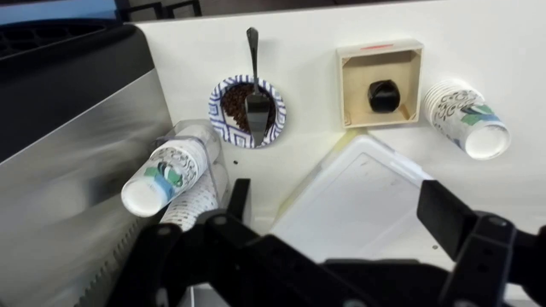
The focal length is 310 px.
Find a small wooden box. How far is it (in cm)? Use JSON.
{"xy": [355, 84], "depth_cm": 61.0}
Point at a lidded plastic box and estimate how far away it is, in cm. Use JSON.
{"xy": [349, 196], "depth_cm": 60.2}
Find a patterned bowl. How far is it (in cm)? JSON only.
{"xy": [232, 133], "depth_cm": 69.0}
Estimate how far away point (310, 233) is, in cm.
65.4
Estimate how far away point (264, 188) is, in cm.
78.7
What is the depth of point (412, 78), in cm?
58.0
